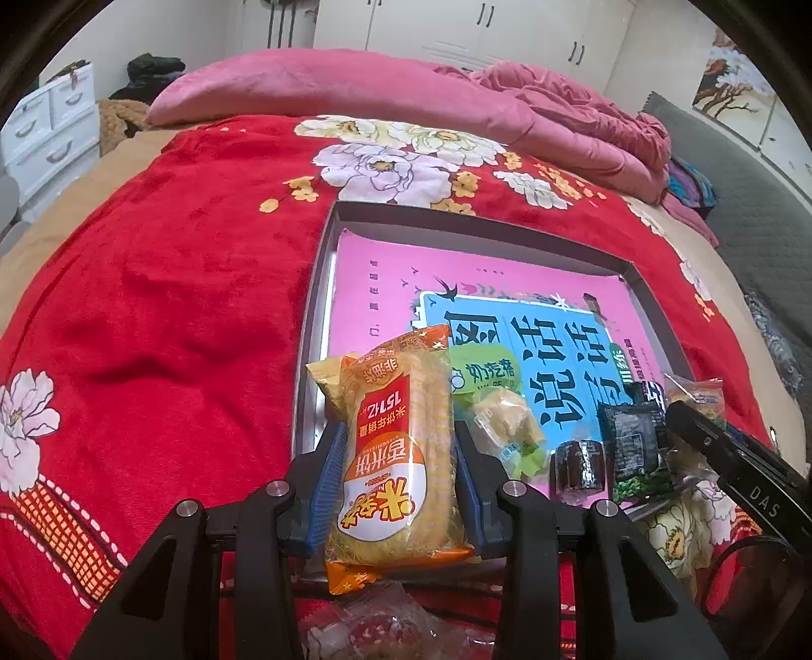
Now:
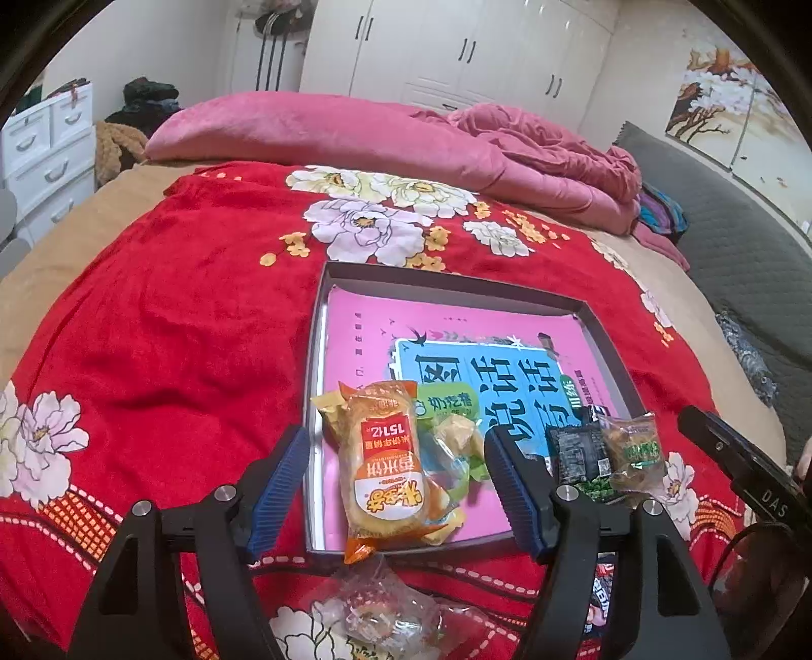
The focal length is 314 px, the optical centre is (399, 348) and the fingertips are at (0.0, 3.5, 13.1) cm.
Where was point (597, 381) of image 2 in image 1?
[647, 352]
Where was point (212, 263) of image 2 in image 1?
[206, 213]
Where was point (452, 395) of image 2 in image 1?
[493, 362]
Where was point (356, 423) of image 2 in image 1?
[359, 400]
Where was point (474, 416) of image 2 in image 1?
[517, 389]
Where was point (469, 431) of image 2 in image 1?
[522, 411]
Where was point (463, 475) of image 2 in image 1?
[513, 470]
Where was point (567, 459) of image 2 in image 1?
[624, 446]
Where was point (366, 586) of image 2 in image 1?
[377, 615]
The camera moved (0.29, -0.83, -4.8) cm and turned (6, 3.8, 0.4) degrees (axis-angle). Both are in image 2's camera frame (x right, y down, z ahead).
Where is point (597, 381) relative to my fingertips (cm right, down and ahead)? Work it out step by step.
Same point in image 1: (647, 352)
Lens distortion: too large to triangulate
Depth by eye ≈ 28.6 cm
Right of the camera ≈ 21.1 cm
Down from the camera ≈ 3.6 cm
From the fingertips = (right, down, depth) - fingertips = (21.1, 3.6, 28.6) - (0.0, 3.5, 13.1) = (21.1, 0.1, 15.5) cm
Would the fingertips close on that exact spot? no
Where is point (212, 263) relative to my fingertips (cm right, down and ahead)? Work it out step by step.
Same point in image 1: (206, 213)
Lens distortion: too large to triangulate
Depth by eye ≈ 26.5 cm
Right of the camera ≈ -18.7 cm
Down from the camera ≈ -8.5 cm
From the fingertips = (right, down, depth) - fingertips = (-18.7, -8.5, 26.5) - (0.0, 3.5, 13.1) = (-18.7, -12.0, 13.4) cm
Would the fingertips close on that exact spot? no
